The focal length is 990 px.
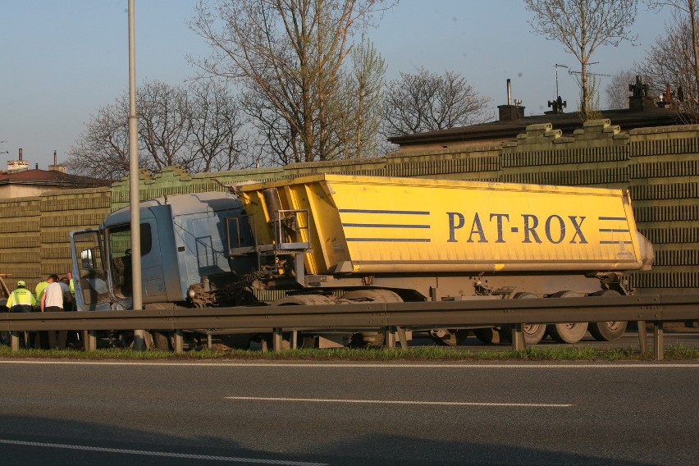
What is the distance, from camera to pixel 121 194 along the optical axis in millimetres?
32125

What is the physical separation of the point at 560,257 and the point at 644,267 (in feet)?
9.03

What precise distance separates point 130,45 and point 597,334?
1077 centimetres

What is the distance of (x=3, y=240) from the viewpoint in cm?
3575

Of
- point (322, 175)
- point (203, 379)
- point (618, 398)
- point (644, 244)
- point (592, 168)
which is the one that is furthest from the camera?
point (592, 168)

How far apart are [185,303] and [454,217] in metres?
5.30

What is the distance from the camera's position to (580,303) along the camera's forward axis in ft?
46.4

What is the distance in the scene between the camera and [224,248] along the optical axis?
18641 mm

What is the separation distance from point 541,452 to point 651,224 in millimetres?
18040

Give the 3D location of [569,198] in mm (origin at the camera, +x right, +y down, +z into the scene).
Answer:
(4418, -699, 19828)

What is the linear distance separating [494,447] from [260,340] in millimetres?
10707

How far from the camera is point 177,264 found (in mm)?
18312

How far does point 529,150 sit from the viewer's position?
25.9 metres

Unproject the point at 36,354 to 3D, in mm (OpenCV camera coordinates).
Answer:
(-5758, 2226, 18188)

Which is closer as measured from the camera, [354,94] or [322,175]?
[322,175]

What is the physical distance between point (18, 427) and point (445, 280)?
9849 mm

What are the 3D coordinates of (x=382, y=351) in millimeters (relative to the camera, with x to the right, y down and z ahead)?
(492, 1754, 14625)

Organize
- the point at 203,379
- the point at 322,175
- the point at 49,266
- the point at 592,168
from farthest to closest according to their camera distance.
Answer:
1. the point at 49,266
2. the point at 592,168
3. the point at 322,175
4. the point at 203,379

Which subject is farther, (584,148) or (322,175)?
(584,148)

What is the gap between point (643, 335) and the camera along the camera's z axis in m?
13.4

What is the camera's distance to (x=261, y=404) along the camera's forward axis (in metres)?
10.4

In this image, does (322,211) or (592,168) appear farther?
(592,168)

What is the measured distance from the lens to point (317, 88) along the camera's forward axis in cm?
3534
